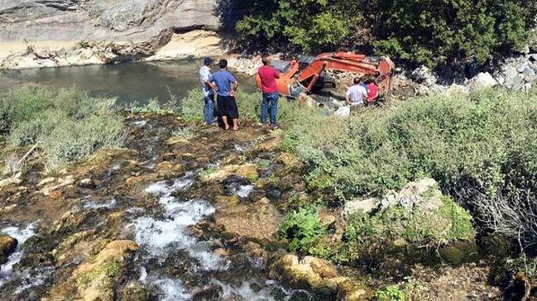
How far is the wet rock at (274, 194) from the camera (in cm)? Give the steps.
Opposite edges: (265, 193), (281, 193)
Physical size ≈ 28.7 cm
Size in pixels = 281 - 265 = 16 px
Focal length ≈ 510 px
Depth = focal length · physical size / size in pixels = 510 · 28.7 / 16 = 914.8 cm
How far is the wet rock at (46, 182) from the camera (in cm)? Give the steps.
Opposite edges: (36, 185), (56, 178)
Physical size ≈ 42.7 cm
Size in pixels = √((56 - 36)² + (185 - 178)²) = 21 px
Depth = focal length · physical size / size in pixels = 510 · 42.7 / 21 = 1037.0 cm
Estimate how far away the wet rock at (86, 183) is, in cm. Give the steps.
Opposite edges: (78, 182), (95, 185)
Physical size ≈ 33.8 cm
Size in pixels = √((95 - 78)² + (185 - 182)²) = 17 px
Depth = focal length · physical size / size in pixels = 510 · 33.8 / 17 = 1014.0 cm
